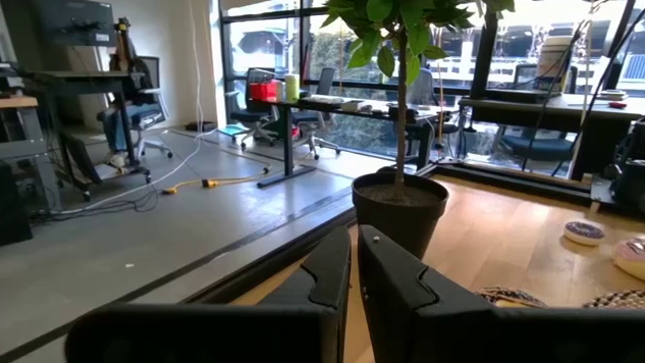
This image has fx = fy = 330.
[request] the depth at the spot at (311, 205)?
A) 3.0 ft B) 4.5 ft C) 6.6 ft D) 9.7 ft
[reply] C) 6.6 ft
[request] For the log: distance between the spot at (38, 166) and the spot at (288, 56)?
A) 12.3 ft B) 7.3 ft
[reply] B) 7.3 ft
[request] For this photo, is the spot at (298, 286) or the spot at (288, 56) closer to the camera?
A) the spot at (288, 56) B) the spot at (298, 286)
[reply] B) the spot at (298, 286)
